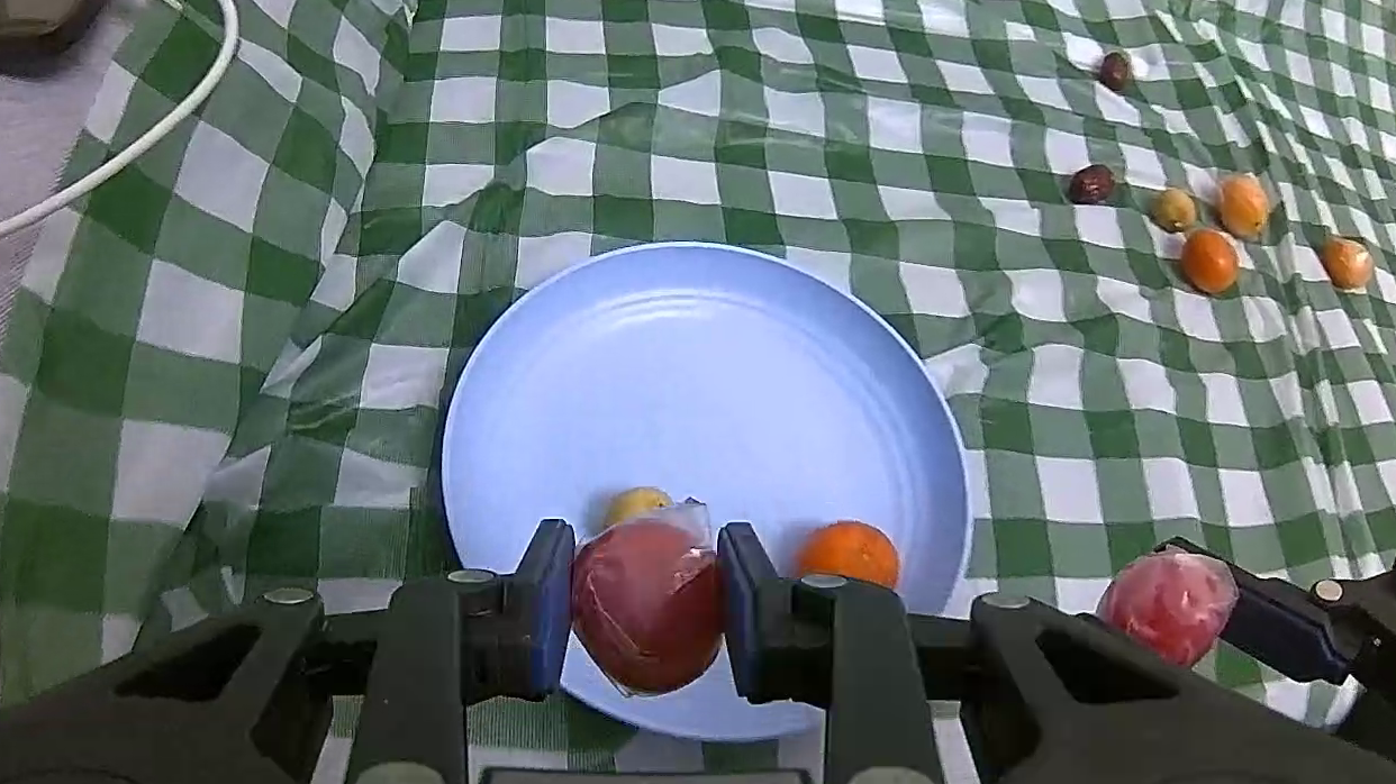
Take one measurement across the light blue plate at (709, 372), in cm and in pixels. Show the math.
Physical size ≈ 19.6 cm
Opposite edges: (454, 393), (959, 442)
Size in pixels = sqrt((959 - 454)^2 + (442 - 393)^2) = 507 px
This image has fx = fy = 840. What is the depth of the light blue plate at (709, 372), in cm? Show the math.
Depth = focal length * physical size / size in pixels = 840 * 19.6 / 507 = 32.5 cm
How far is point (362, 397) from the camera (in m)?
0.31
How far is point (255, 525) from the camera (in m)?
0.28
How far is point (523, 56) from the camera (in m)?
0.43
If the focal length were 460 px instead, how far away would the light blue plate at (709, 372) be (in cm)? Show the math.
Depth = focal length * physical size / size in pixels = 460 * 19.6 / 507 = 17.8 cm
